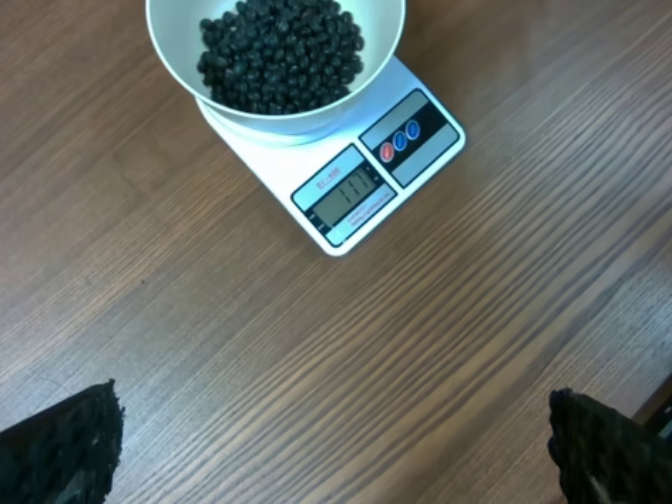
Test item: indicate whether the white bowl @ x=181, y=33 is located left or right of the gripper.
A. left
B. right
A
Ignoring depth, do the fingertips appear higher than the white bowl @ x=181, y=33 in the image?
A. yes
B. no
B
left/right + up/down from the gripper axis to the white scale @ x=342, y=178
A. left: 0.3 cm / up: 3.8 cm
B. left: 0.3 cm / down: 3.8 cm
B
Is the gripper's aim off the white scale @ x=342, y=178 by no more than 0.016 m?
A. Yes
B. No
B
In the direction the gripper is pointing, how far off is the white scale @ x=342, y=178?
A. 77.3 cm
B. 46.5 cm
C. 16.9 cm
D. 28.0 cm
D
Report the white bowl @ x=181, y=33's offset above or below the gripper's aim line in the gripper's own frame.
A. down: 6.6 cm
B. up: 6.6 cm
B
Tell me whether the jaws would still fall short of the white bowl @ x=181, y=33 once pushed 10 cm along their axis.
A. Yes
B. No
A
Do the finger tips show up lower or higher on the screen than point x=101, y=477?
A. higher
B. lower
A
